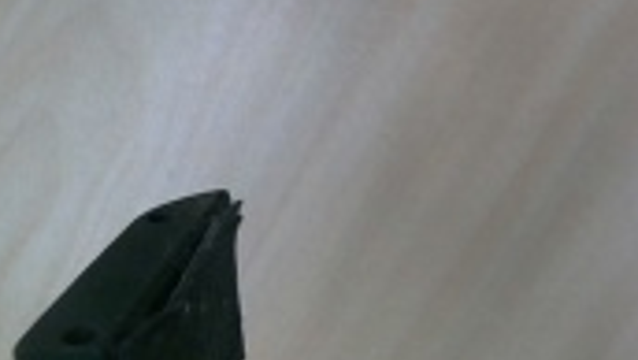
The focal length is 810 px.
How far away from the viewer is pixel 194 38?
0.662 feet

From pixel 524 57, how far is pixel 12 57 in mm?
125

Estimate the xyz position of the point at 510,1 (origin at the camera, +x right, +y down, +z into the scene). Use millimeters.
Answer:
(47, -43, 193)

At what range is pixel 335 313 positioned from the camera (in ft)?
0.697

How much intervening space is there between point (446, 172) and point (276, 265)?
1.98 inches

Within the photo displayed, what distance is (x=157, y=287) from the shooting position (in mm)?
82

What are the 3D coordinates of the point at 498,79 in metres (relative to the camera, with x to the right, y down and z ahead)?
(0.045, -0.025, 0.197)

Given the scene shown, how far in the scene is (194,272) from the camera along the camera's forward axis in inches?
3.42

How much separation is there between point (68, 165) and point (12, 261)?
30 mm

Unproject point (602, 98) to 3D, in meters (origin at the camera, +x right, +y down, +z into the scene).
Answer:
(0.071, -0.020, 0.194)

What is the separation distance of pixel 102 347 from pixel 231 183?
14.0 centimetres

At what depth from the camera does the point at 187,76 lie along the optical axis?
204mm

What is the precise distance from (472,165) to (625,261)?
48mm

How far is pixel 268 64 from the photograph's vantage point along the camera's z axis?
202 millimetres

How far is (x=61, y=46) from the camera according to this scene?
20.5 cm

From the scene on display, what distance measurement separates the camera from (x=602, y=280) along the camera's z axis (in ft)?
0.667

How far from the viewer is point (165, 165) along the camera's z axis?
0.685ft

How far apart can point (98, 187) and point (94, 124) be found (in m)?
0.016
